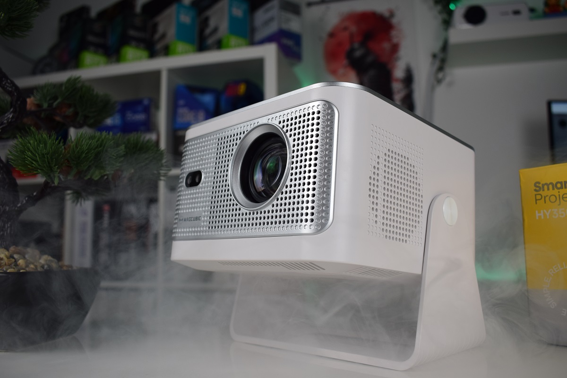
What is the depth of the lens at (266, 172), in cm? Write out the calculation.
Edge pixels: (275, 134), (250, 201)
True span ~ 6.5 cm
Span in the image = sqrt((275 - 250)**2 + (201 - 134)**2) = 72 px
Focal length ~ 490 px
Distance from the camera = focal length * true span / span in the image = 490 * 6.5 / 72 = 44.2 cm
